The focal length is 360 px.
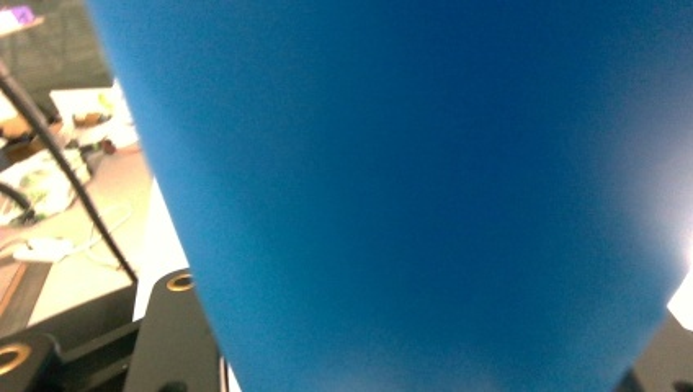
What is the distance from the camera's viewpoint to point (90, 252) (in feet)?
5.150

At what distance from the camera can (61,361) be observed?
0.218 feet

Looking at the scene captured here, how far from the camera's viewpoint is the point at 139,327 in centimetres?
7.5

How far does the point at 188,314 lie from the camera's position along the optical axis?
0.241 feet

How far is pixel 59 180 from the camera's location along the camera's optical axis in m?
2.027

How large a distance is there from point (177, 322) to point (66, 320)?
0.464 m

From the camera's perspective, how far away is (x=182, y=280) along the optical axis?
3.35 inches

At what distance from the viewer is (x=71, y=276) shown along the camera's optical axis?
1.446 meters

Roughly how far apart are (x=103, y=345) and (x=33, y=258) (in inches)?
79.96

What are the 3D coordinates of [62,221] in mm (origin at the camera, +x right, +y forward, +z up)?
(-1481, 1845, -135)

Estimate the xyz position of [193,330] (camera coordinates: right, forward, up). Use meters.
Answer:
(-0.030, 0.069, -0.027)

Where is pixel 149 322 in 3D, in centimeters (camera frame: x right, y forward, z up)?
(-4.0, 7.1, -2.6)

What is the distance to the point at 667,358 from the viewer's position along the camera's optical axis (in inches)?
2.44

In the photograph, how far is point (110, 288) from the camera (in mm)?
1361

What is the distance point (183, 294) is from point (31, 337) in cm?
2.6
